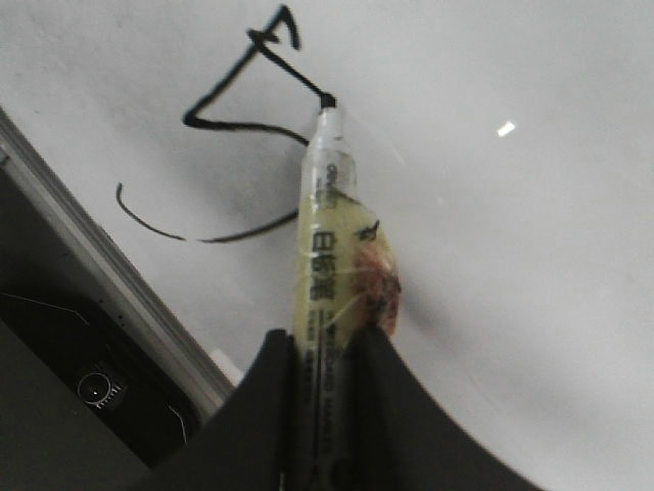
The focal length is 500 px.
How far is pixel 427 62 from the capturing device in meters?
0.141

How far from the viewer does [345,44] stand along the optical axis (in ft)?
0.488

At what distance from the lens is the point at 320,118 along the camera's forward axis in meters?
0.152

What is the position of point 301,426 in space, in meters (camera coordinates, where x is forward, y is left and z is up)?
(0.104, 0.006, -0.039)

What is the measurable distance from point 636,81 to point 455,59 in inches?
1.75

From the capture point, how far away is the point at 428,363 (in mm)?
174

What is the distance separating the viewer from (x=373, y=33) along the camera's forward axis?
0.474ft

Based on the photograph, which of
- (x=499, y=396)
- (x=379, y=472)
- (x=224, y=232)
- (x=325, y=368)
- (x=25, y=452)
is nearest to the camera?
(x=379, y=472)

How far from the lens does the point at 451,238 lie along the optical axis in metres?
0.155

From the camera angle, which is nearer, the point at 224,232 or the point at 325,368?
the point at 325,368

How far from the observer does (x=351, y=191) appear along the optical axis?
133 millimetres

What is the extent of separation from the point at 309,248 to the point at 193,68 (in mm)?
87

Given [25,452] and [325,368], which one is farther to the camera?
[25,452]

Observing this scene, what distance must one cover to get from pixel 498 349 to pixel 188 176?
12.5 cm

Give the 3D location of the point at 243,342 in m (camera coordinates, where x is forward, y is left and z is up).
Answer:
(0.205, 0.036, -0.044)

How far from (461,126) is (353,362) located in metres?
0.075

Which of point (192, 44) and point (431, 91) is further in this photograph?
point (192, 44)

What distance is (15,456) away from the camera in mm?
652

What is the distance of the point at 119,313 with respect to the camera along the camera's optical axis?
0.219 m

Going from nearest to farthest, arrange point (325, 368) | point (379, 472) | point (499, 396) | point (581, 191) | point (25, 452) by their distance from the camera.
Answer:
point (379, 472) → point (325, 368) → point (581, 191) → point (499, 396) → point (25, 452)

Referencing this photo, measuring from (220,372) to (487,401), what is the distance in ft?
0.362

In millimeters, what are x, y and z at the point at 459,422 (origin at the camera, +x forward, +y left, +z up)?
(177, -45, -66)
